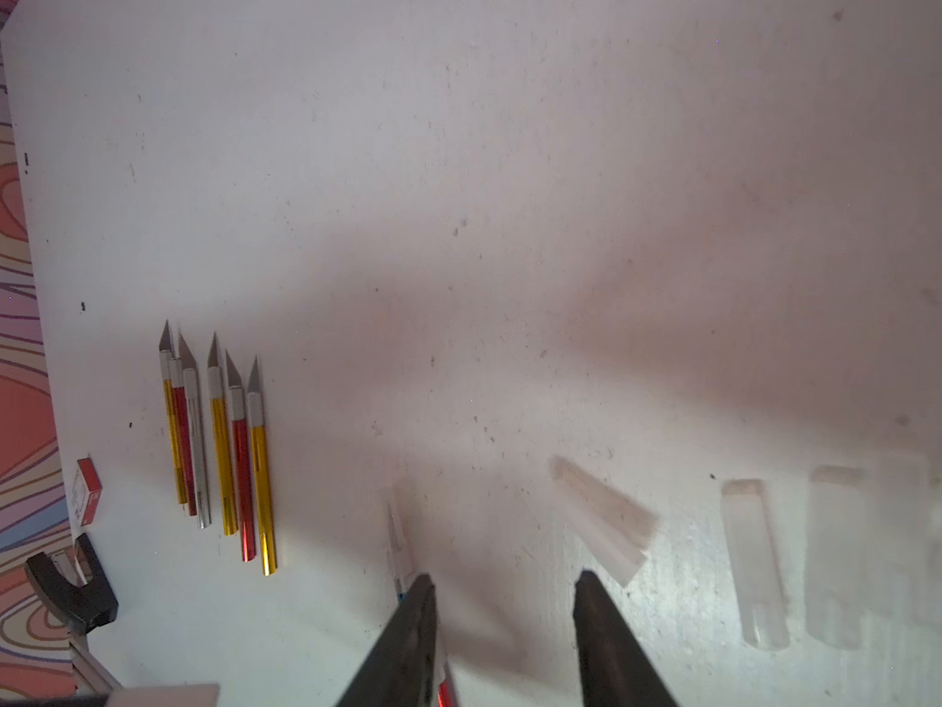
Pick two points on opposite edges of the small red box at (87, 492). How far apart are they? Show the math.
Real span ≈ 7.9 cm
Opposite edges: (87, 458), (87, 525)
Span in the image = 525 − 458 = 67 px
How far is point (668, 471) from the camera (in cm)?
14.3
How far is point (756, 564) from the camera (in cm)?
13.2
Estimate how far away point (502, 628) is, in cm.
18.6
